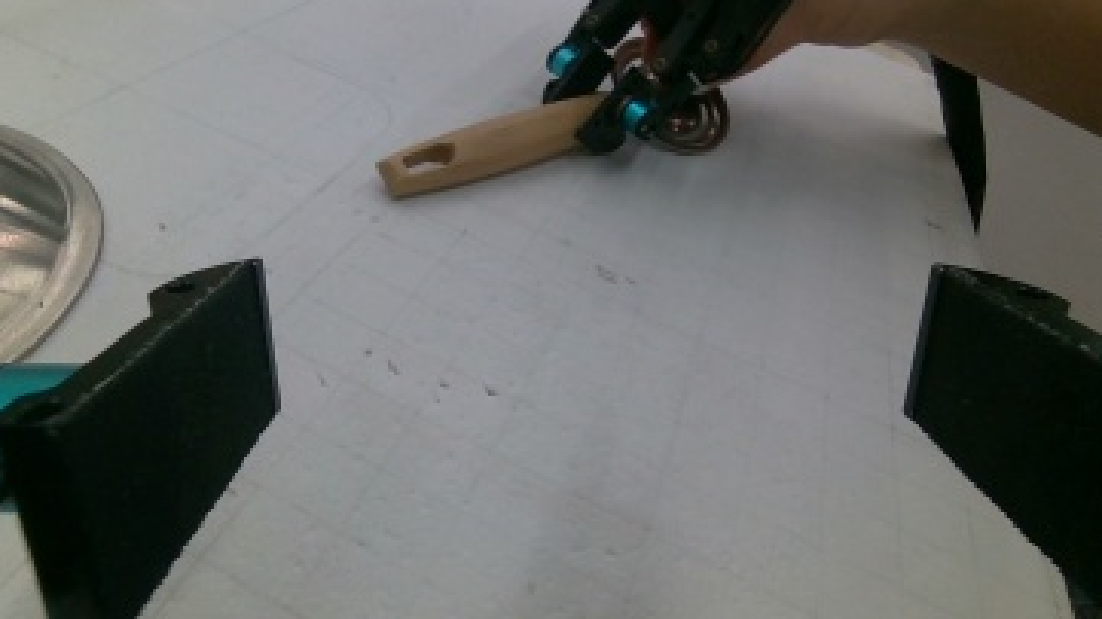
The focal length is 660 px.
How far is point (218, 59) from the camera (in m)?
0.305
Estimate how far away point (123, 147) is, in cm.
24.8
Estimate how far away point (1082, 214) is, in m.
1.736
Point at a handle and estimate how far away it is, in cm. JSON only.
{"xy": [489, 150], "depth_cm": 27.7}
